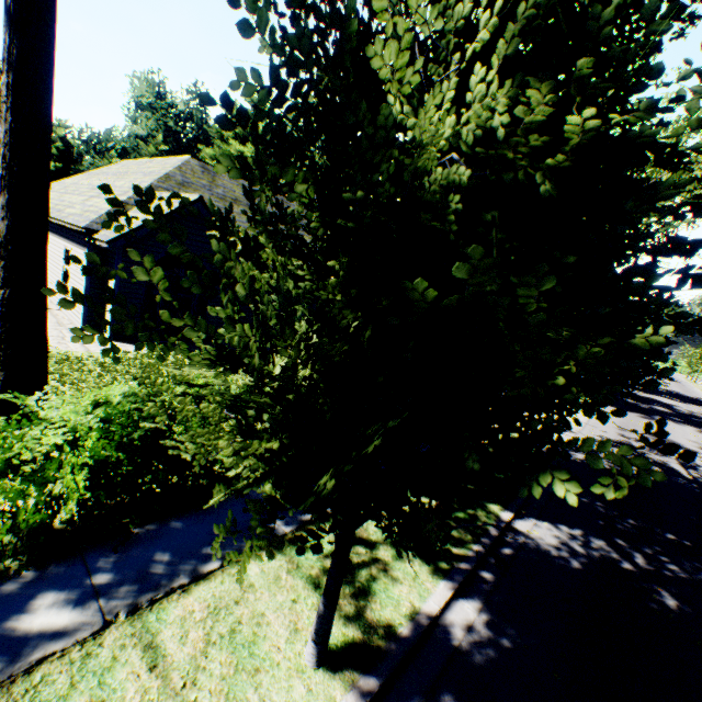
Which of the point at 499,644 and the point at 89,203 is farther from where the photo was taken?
the point at 89,203

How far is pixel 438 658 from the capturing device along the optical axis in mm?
3996

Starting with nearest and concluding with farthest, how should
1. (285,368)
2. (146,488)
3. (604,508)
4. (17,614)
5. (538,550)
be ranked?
1. (285,368)
2. (17,614)
3. (146,488)
4. (538,550)
5. (604,508)

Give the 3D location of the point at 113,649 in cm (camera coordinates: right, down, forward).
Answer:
(-219, 276, 324)

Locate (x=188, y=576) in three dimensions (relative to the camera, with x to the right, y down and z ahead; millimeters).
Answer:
(-1916, 2652, 4129)

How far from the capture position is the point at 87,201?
14.7 metres

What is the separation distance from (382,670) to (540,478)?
11.6 feet

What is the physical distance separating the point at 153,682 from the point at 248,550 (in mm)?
1603

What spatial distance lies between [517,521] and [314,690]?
5292 millimetres

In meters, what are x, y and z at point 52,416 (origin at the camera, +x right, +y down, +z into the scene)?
(-3.35, 0.73, 3.94)

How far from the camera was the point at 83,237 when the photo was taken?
1192cm

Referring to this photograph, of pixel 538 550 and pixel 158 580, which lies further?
pixel 538 550

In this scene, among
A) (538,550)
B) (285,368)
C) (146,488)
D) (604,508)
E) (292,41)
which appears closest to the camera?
(292,41)

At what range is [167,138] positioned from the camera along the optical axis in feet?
186

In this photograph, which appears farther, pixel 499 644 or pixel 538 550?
pixel 538 550

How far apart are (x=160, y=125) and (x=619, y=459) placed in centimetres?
6907

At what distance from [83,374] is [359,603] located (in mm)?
8412

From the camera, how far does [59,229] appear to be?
46.1 feet

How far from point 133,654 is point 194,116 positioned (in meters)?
74.3

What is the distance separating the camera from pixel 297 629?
3.83 m

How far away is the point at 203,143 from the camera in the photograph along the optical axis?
212 ft

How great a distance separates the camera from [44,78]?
490 cm

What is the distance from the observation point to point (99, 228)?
37.7ft
